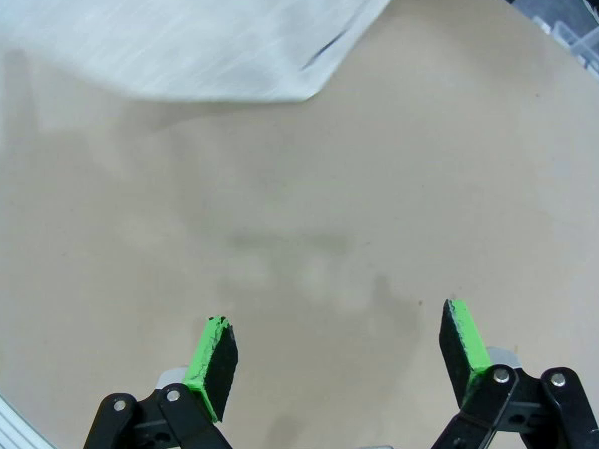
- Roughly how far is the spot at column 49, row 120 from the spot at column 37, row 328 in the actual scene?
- About 17.4 cm.
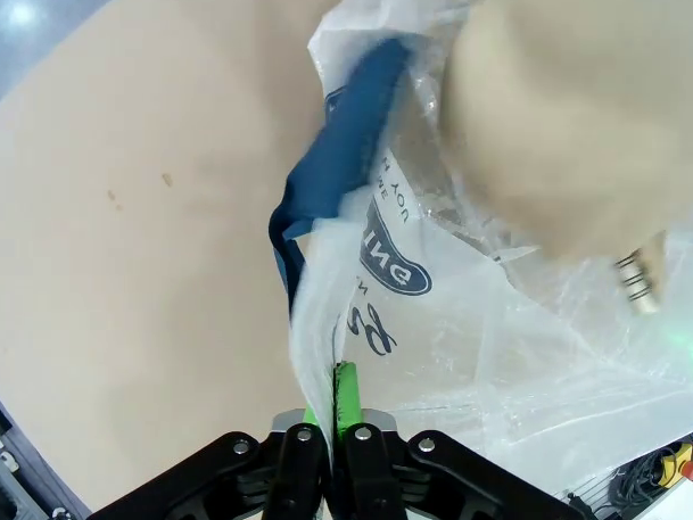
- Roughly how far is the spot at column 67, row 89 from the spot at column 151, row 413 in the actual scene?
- About 34.0 cm.
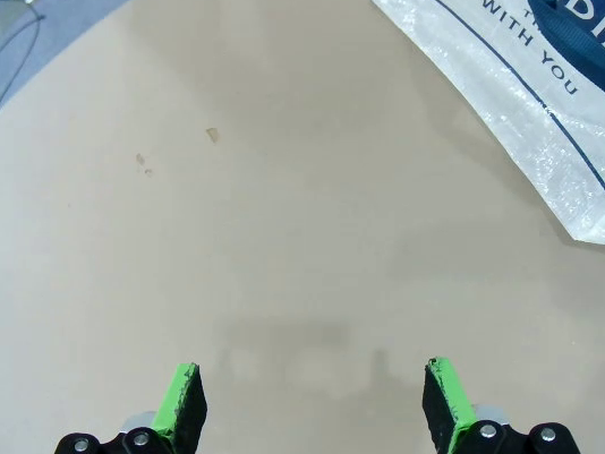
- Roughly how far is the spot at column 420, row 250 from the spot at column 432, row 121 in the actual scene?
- About 8.8 cm.
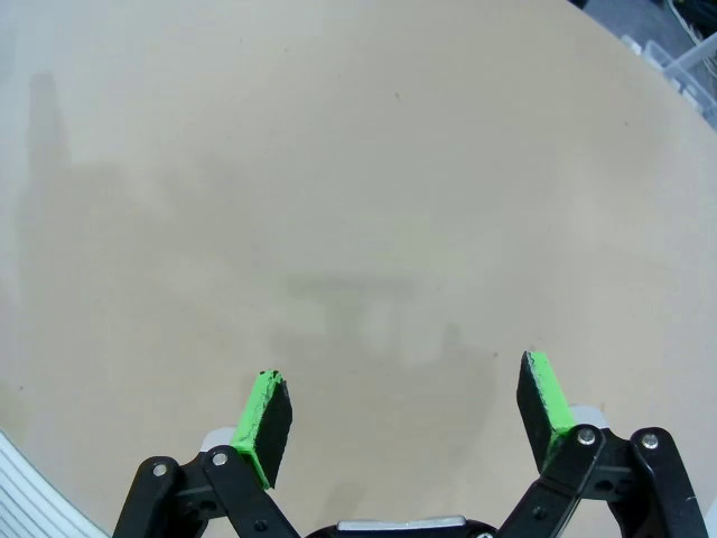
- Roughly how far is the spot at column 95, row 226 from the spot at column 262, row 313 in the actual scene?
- About 14.0 cm.
